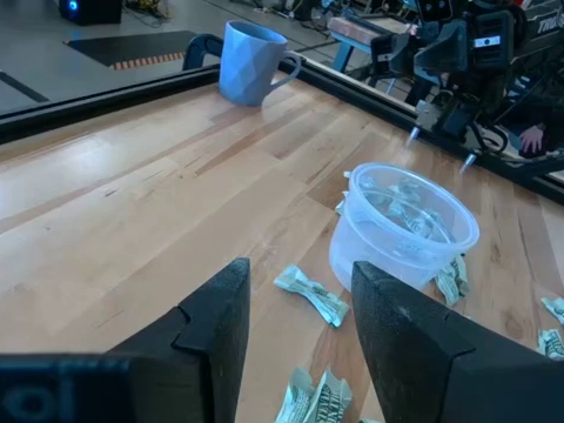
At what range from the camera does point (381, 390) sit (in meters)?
0.09

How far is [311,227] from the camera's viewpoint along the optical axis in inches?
14.99

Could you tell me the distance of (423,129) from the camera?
0.71 m

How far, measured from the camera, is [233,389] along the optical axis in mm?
83

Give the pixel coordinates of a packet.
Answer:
(313,294)

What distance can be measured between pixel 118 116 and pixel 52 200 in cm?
16.7

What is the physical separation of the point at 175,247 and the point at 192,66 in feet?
1.57

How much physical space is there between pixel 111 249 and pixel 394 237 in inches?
8.25

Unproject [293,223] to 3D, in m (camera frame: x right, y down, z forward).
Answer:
(0.011, 0.012, 0.374)

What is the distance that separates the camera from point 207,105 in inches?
20.94

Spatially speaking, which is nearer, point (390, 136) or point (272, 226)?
point (272, 226)

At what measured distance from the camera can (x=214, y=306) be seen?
0.07m

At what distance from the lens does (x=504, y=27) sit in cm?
46.8

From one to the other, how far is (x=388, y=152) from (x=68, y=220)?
0.47m

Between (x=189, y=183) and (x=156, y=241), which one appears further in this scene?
(x=189, y=183)

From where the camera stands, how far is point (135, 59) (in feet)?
9.95

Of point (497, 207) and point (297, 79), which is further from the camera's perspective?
point (297, 79)

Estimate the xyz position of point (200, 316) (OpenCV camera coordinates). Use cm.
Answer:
(-1.5, 2.0, 7.1)
